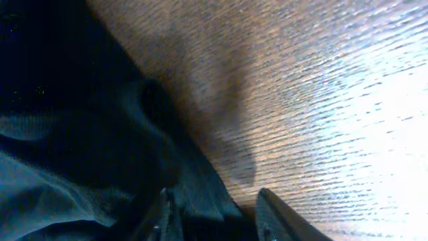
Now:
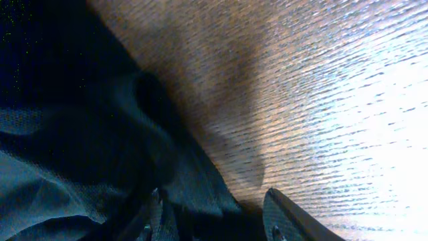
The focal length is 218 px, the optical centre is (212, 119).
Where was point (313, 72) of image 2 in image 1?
[313, 81]
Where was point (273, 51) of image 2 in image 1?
[275, 61]
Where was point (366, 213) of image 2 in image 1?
[366, 219]
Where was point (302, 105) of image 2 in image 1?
[303, 113]
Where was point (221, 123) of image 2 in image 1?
[222, 130]
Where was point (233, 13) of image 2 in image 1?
[235, 23]
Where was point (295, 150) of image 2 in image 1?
[295, 156]
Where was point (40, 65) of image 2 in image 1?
[46, 72]
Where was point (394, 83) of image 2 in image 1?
[393, 92]
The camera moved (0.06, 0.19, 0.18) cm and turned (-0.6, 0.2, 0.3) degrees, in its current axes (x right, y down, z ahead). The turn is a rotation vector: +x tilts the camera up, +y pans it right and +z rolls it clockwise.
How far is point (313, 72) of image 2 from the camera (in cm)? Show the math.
In image 1: (313, 81)
Lens distortion: small
Corrected for the turn = (313, 81) rotated by (0.6, -0.2, -0.3) degrees = (312, 78)
Shift in y = 78 - 72 = 6 px, too small to triangulate
Depth by eye ≈ 7.6 cm
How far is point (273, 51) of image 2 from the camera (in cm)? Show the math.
In image 1: (275, 61)
Lens distortion: small
Corrected for the turn = (275, 61) rotated by (0.6, -0.2, -0.3) degrees = (274, 58)
Shift in y = 58 - 51 = 7 px, too small to triangulate
Depth by eye ≈ 7.6 cm
